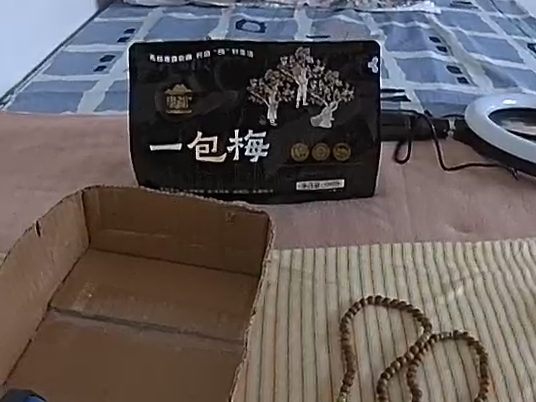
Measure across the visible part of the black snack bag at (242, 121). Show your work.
Actual size ≈ 23.4 cm
Edges: (129, 121), (378, 121)
Size in pixels = 378 − 129 = 249 px
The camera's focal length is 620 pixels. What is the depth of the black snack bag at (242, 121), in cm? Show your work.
Distance = focal length × actual size ÷ size in pixels = 620 × 23.4 ÷ 249 = 58.3 cm
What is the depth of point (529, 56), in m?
1.121
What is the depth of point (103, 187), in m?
0.474
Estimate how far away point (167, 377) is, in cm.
39.4
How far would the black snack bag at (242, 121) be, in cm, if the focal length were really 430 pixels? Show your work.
Distance = focal length × actual size ÷ size in pixels = 430 × 23.4 ÷ 249 = 40.4 cm
